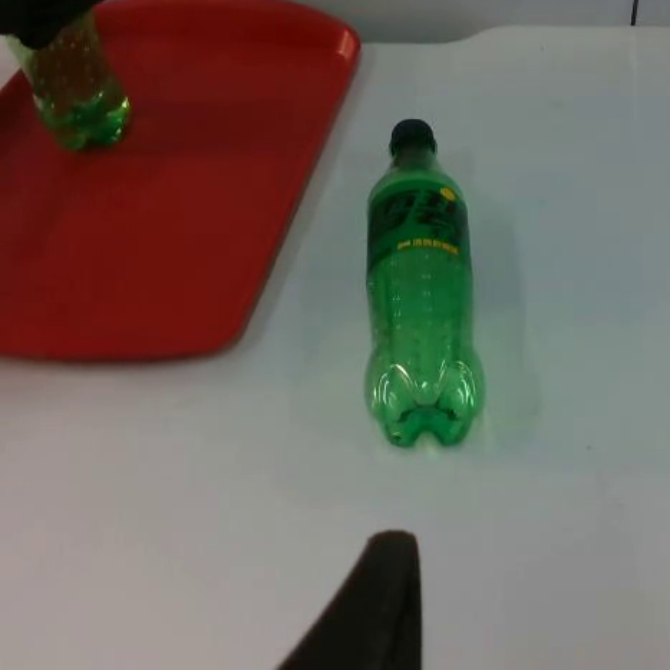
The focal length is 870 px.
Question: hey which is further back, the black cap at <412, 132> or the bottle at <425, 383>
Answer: The farther one is the black cap.

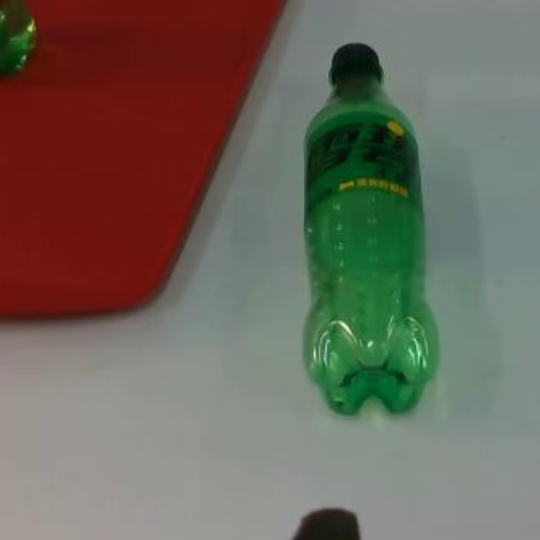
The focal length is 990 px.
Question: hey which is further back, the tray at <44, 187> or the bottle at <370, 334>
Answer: The farther one is the tray.

